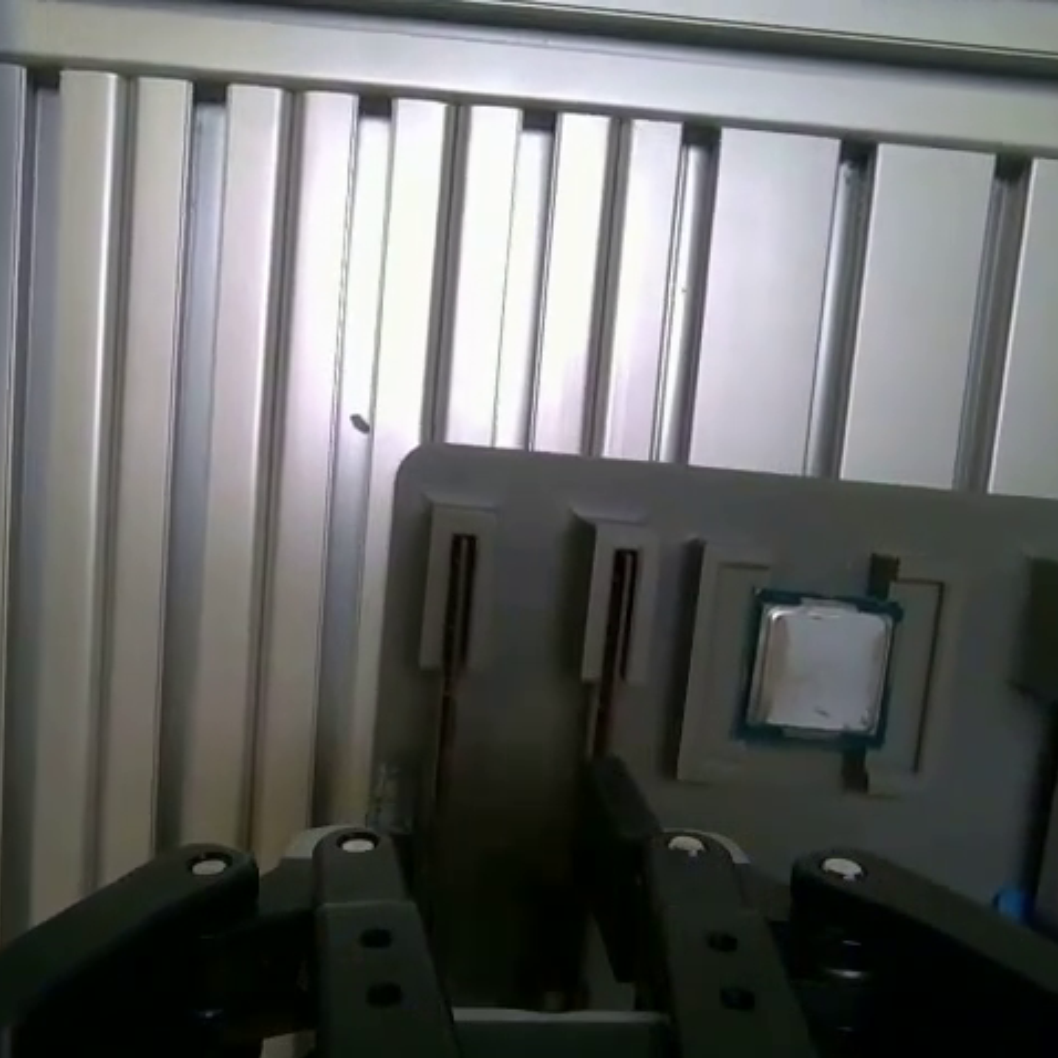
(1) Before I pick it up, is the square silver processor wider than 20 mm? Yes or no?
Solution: yes
